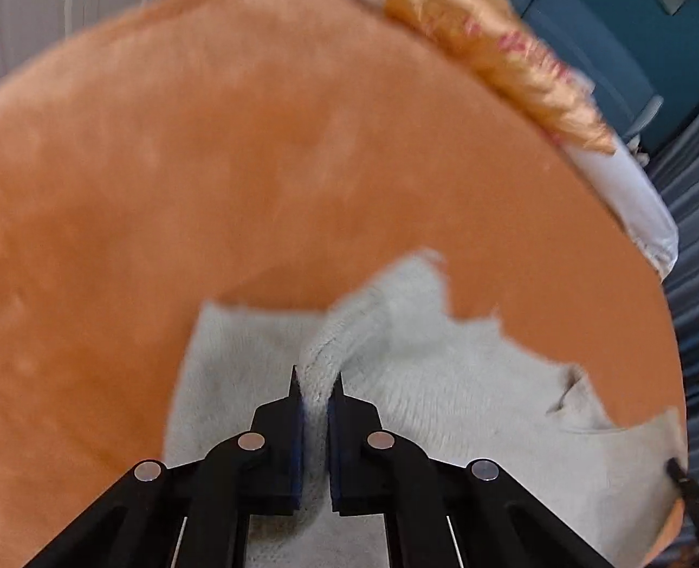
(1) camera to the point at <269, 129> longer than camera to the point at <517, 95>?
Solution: no
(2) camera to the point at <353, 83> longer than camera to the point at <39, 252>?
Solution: yes
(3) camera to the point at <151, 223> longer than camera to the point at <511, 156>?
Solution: no
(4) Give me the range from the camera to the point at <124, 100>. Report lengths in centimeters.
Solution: 20.2 cm
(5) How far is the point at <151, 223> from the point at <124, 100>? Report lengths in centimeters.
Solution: 13.9 cm
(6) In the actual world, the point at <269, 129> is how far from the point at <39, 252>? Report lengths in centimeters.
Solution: 20.3 cm
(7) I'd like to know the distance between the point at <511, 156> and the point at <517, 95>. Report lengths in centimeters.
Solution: 37.8 cm
